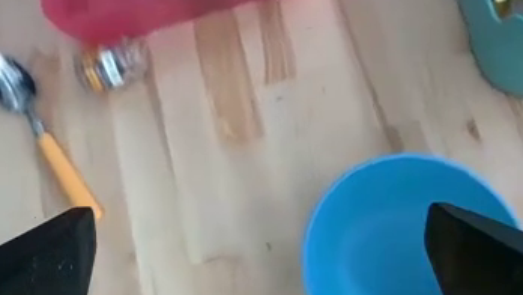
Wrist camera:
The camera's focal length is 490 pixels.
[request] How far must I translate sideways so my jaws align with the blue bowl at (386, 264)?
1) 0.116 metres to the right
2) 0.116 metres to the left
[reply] 1
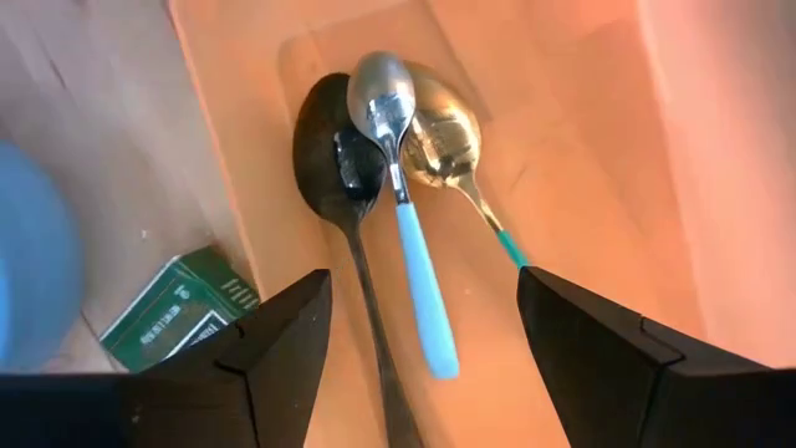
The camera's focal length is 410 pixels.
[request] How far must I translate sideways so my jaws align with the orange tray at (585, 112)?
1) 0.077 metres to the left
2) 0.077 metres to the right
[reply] 2
